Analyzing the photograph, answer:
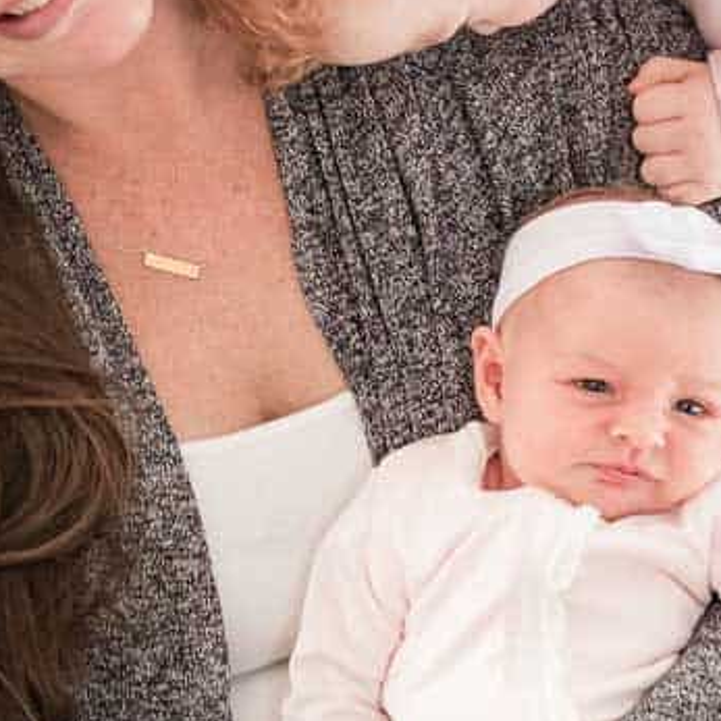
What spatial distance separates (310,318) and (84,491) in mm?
185

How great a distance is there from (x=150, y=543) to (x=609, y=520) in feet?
0.88

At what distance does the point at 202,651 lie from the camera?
122 cm

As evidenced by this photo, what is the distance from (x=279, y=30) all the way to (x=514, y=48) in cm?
17

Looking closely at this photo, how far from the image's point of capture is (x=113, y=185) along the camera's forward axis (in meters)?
1.30

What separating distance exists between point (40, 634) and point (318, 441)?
0.66 ft

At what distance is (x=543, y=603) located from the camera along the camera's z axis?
1174 millimetres

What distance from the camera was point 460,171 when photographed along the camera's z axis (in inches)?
51.5

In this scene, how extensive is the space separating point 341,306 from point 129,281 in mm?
132

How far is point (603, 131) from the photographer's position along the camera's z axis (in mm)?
1310

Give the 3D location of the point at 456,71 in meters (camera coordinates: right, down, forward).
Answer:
(0.06, -0.18, 1.32)

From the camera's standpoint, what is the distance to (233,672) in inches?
50.1

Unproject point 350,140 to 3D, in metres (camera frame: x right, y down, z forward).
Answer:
(-0.01, -0.14, 1.31)

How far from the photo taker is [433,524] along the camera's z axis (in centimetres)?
121

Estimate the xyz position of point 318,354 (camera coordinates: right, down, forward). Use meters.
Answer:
(-0.03, 0.00, 1.28)

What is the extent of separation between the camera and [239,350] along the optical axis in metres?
1.28

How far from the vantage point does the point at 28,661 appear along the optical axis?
3.92 feet

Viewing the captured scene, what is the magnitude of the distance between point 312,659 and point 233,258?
10.0 inches
